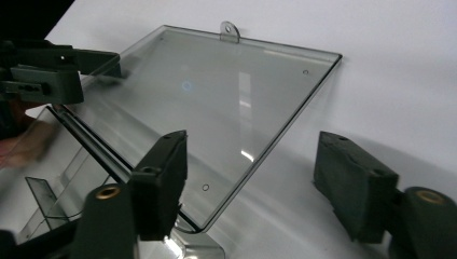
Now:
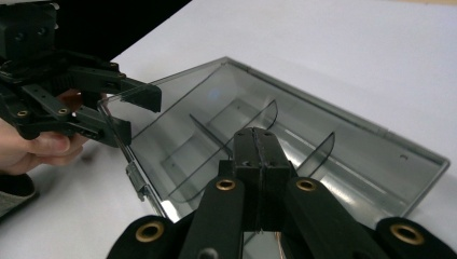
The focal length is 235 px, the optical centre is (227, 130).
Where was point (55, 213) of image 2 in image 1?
out of view
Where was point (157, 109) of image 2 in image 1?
moved
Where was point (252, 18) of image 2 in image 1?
[123, 18]
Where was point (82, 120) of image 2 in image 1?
moved
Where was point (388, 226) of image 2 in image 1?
on the gripper
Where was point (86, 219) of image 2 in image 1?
out of view
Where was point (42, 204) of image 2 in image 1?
out of view
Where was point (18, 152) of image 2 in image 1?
out of view
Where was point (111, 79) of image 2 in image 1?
moved
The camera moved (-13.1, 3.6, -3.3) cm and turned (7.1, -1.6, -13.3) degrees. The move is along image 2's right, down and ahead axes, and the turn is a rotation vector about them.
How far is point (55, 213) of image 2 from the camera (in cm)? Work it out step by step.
In image 1: out of view, so can't triangulate
Depth by eye: about 25.3 cm
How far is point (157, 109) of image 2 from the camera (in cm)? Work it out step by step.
In image 1: it moved, so can't triangulate
Depth by eye: about 21.3 cm
